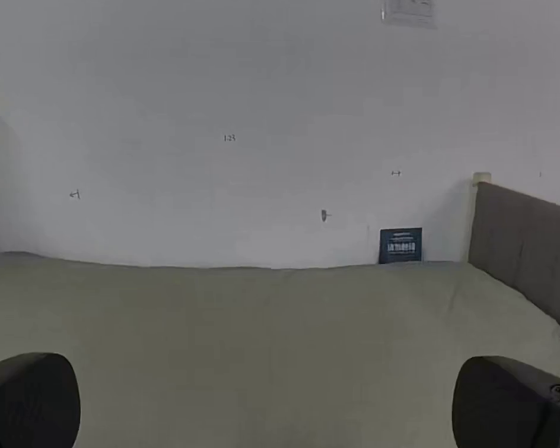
- the depth at the point at (289,79)?
A: 541 millimetres
B: 267 millimetres
C: 132 millimetres
D: 1095 millimetres
- D
- For this image, determine the depth of the point at (53,73).
A: 1037 millimetres
B: 1559 millimetres
- A
- Tell me which of the point at (436,261) and the point at (244,9) is more distant from the lens.
A: the point at (244,9)
B: the point at (436,261)
- B
- Please report the distance between the lens and the point at (168,64).
A: 1058 millimetres
B: 1554 millimetres
- A
